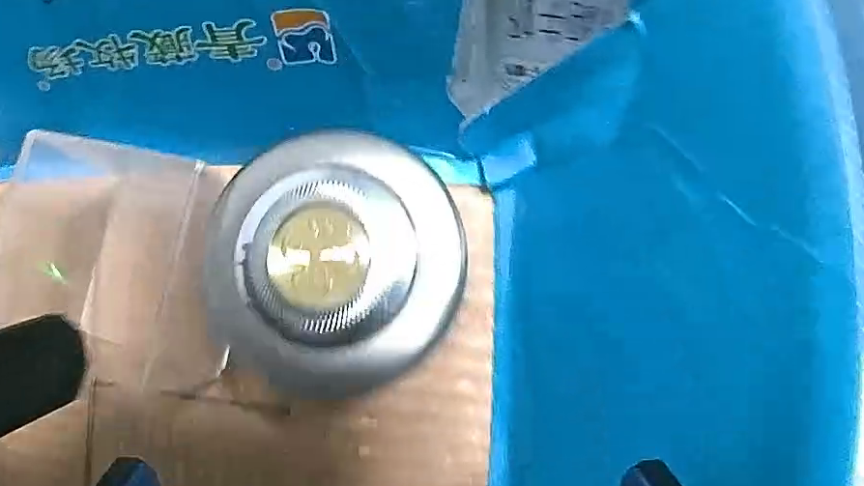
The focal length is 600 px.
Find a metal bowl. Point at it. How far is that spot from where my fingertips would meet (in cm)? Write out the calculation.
Where the fingertips would meet: pixel (391, 462), depth ≈ 12.9 cm
Metal bowl: pixel (335, 246), depth ≈ 14.2 cm
Ahead = object depth - fingertip depth = 14.2 - 12.9 = 1.3 cm
Right of the fingertips ≈ -1.3 cm
Down from the fingertips ≈ -4.9 cm
Total distance = √(ahead² + right² + down²) = √(1.3² + (-1.3)² + (-4.9)²) = 5.2 cm
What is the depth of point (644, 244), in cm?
13.7
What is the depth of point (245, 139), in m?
0.194
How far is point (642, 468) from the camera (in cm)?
10.2
